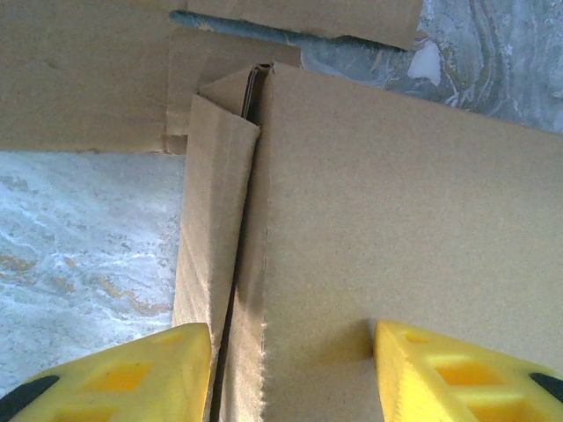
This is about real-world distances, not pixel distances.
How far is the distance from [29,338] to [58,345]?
1.0cm

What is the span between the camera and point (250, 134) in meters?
0.09

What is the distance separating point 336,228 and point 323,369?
3.7 centimetres

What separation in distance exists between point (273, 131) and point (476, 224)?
77mm

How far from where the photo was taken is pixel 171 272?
14.5 centimetres

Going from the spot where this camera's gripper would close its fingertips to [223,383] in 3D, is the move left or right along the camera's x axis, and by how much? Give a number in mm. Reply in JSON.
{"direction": "left", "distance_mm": 20}

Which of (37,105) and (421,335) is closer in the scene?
(421,335)

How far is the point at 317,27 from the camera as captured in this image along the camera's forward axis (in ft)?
0.44

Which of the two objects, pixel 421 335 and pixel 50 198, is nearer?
pixel 421 335

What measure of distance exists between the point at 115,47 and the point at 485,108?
0.18 metres

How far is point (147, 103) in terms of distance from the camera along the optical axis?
0.386ft

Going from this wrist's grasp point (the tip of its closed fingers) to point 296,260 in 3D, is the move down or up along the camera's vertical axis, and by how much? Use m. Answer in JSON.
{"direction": "up", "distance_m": 0.023}

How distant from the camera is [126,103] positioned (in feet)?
0.38

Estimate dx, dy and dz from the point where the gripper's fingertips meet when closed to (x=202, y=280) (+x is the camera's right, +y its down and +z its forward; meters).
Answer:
(-0.026, -0.015, 0.009)

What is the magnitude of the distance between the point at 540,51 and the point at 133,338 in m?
0.26

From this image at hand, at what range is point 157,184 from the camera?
129mm

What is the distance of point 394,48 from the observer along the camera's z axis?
0.496 ft

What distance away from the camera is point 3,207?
0.363ft

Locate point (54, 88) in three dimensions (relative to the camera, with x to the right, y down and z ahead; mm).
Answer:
(-71, -38, 105)

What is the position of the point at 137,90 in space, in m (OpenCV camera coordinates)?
(-0.050, -0.041, 0.115)

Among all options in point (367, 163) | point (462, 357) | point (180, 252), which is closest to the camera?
point (462, 357)

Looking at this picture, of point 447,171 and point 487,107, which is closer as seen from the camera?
point 447,171

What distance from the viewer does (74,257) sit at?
126 millimetres

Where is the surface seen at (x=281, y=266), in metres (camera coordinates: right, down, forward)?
(-0.001, 0.014, 0.085)

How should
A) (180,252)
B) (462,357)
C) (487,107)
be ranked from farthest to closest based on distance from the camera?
(487,107), (180,252), (462,357)

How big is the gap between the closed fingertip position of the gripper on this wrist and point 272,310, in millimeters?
15

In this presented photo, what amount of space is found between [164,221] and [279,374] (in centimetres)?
7.8
